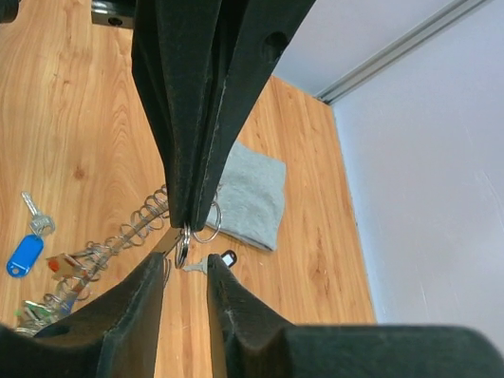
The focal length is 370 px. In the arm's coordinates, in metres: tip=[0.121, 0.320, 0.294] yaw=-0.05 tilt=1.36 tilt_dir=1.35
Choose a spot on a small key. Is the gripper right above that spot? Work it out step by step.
Small key: pixel (42, 225)
Going straight down, the gripper lands at: (19, 332)
Offset right in the picture ≈ 0.001 m
Offset up in the picture ≈ 0.111 m
Picture right, in the arm's axes = (cos(yaw), sin(yaw)) = (cos(-0.05), sin(-0.05)) = (0.999, -0.050)
Picture up, in the arm's axes = (-sin(yaw), cos(yaw)) = (0.050, 0.999)
Move = offset right × picture right + offset up × picture up = 0.001 × (0.999, -0.050) + 0.111 × (0.050, 0.999) = (0.007, 0.111) m
New position = tip + move = (0.121, 0.320) + (0.007, 0.111) = (0.128, 0.431) m
Length of the move = √(0.007² + 0.111²) = 0.111 m
Lined up (within 0.02 m)? 0.111 ≥ 0.02, so no
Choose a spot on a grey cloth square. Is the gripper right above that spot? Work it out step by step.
Grey cloth square: pixel (251, 193)
Going straight down, the gripper lands at: (19, 332)
Offset right in the picture ≈ 0.279 m
Offset up in the picture ≈ 0.221 m
Picture right, in the arm's axes = (cos(yaw), sin(yaw)) = (cos(-0.05), sin(-0.05)) = (0.999, -0.050)
Picture up, in the arm's axes = (-sin(yaw), cos(yaw)) = (0.050, 0.999)
Move = offset right × picture right + offset up × picture up = 0.279 × (0.999, -0.050) + 0.221 × (0.050, 0.999) = (0.290, 0.207) m
New position = tip + move = (0.121, 0.320) + (0.290, 0.207) = (0.411, 0.527) m
Length of the move = √(0.290² + 0.207²) = 0.356 m
Lined up (within 0.02 m)? 0.356 ≥ 0.02, so no
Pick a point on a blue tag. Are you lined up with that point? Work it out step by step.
Blue tag: pixel (25, 256)
Going straight down, the gripper lands at: (19, 332)
Offset right in the picture ≈ -0.010 m
Offset up in the picture ≈ 0.073 m
Picture right, in the arm's axes = (cos(yaw), sin(yaw)) = (cos(-0.05), sin(-0.05)) = (0.999, -0.050)
Picture up, in the arm's axes = (-sin(yaw), cos(yaw)) = (0.050, 0.999)
Move = offset right × picture right + offset up × picture up = -0.010 × (0.999, -0.050) + 0.073 × (0.050, 0.999) = (-0.006, 0.073) m
New position = tip + move = (0.121, 0.320) + (-0.006, 0.073) = (0.115, 0.393) m
Length of the move = √((-0.006)² + 0.073²) = 0.073 m
Lined up (within 0.02 m)? 0.073 ≥ 0.02, so no
